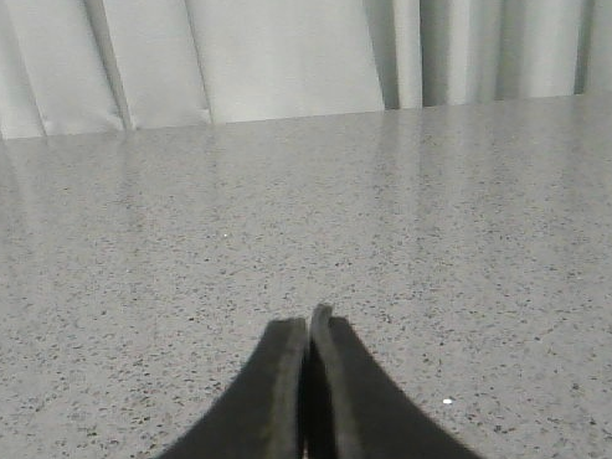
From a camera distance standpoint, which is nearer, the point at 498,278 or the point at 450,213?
the point at 498,278

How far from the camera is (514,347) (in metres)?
0.26

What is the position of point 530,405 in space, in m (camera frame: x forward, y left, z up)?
(0.230, -0.084, -0.066)

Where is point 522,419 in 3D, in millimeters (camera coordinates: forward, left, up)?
(223, -78, -69)

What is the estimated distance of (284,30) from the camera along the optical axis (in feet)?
2.05

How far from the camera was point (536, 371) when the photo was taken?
0.25 meters

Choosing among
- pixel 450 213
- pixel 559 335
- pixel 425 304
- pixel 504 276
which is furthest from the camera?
pixel 450 213

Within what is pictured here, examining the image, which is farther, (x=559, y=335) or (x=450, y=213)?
(x=450, y=213)

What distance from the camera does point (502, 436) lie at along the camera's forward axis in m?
0.22

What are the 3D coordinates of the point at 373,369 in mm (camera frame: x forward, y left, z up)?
(95, -10, -22)

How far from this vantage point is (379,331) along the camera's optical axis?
28.1 centimetres

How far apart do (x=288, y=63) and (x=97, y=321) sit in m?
0.41

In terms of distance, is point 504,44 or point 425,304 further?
point 504,44

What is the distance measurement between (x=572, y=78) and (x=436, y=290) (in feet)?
1.58

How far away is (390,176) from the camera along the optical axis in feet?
1.55

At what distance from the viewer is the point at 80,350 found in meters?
0.28

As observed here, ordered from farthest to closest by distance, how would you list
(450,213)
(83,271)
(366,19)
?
1. (366,19)
2. (450,213)
3. (83,271)

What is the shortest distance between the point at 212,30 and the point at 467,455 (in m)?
0.61

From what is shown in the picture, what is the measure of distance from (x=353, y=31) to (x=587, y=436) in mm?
502

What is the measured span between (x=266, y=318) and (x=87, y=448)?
0.330 feet

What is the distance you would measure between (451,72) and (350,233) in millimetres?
370

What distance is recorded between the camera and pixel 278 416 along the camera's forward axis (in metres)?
0.08

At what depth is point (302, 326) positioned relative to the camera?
0.372 feet
